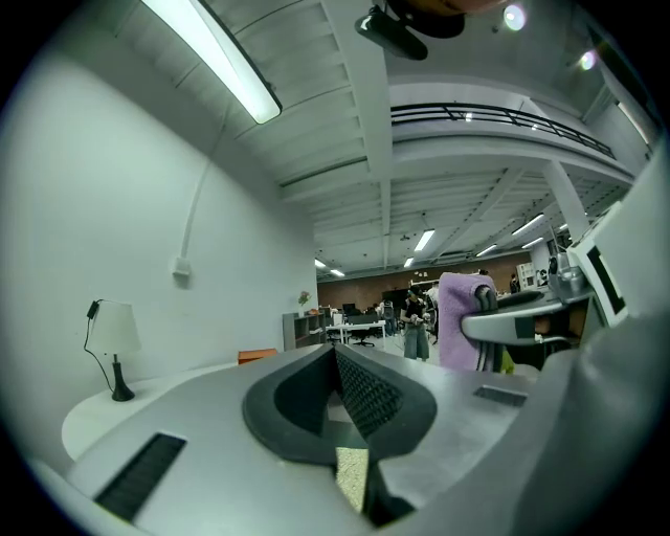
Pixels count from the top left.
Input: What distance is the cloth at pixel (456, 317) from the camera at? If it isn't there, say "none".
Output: roughly 0.5 feet
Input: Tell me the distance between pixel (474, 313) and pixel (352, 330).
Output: roughly 14.7 feet
